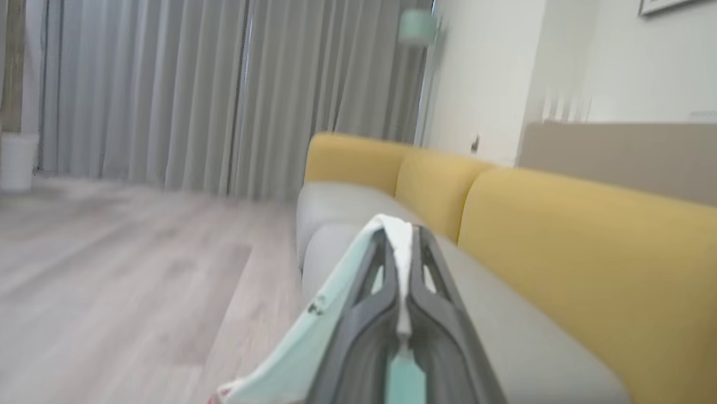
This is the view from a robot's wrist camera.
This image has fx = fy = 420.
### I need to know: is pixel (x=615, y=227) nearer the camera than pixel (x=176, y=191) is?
yep

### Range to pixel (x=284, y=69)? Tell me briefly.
Estimated at 3.61 m.

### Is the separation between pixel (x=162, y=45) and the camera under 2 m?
nope

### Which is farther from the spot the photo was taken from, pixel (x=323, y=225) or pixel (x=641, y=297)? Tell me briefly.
Pixel (x=323, y=225), it's more distant.

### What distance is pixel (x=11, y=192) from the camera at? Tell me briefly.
Maybe 2.78 m.

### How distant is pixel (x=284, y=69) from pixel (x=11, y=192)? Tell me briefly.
Around 2.06 m, point to point.

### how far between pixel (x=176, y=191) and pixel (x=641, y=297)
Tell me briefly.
The distance is about 3.45 m.

